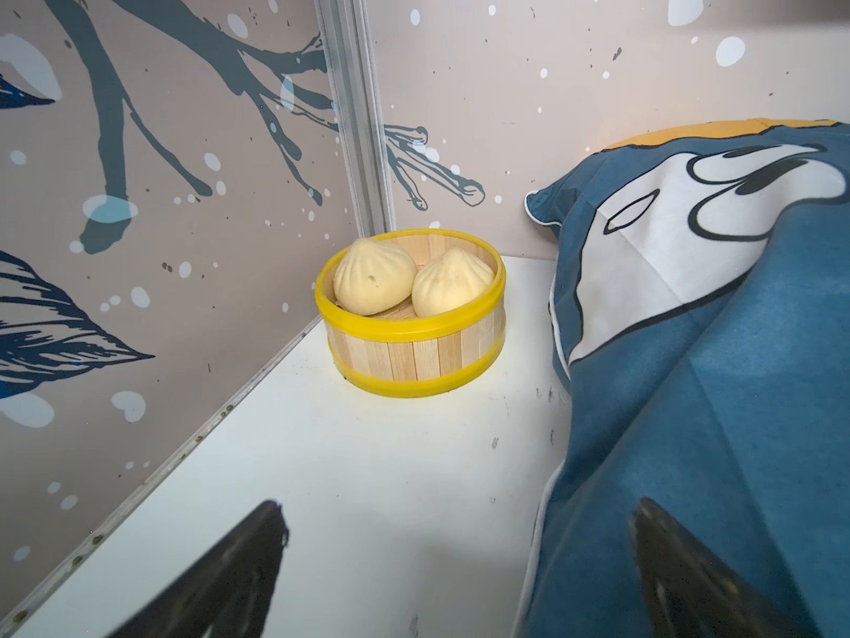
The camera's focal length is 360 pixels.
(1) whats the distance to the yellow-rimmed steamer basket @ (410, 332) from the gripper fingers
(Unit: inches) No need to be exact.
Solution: 6
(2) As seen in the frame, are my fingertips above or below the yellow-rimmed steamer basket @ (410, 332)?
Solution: below
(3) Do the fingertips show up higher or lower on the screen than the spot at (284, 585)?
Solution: higher
